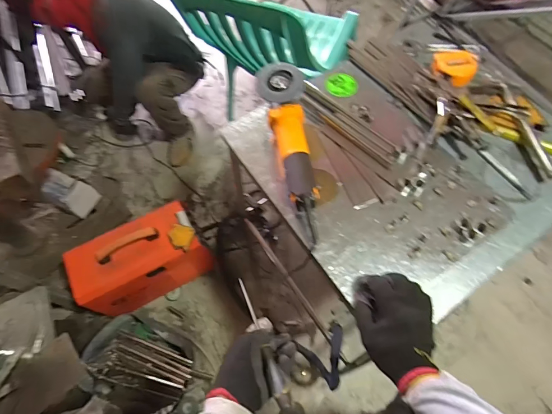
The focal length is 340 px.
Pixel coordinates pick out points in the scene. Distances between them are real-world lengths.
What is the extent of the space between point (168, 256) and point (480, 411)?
1032mm

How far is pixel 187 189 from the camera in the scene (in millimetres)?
1750

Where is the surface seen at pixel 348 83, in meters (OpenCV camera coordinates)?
(0.166, -0.283, 0.786)

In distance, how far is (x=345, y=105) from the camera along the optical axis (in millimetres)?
782

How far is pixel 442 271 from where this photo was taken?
1.944ft

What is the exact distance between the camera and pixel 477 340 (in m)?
1.34

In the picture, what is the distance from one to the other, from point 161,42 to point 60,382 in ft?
4.23

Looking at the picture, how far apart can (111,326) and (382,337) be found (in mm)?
1133

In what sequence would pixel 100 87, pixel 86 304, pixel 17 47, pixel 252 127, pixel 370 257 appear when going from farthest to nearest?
pixel 17 47, pixel 100 87, pixel 86 304, pixel 252 127, pixel 370 257

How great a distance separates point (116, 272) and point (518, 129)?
120.6 cm

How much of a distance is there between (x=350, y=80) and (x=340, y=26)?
82.5 centimetres

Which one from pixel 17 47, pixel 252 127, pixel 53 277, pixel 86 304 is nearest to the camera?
pixel 252 127

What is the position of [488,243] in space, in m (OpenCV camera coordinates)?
(0.374, 0.064, 0.601)

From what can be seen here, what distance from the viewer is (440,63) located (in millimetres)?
762

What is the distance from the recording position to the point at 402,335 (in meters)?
0.49

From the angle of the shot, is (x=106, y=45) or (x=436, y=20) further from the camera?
(x=436, y=20)

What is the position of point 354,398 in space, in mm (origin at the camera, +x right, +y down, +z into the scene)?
(295, 719, 1286)

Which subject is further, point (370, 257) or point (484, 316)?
point (484, 316)

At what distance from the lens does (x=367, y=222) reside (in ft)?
2.09

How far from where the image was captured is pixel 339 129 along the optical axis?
2.400 feet

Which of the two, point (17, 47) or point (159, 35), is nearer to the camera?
point (159, 35)

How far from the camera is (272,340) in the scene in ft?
1.99

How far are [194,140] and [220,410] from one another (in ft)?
5.48
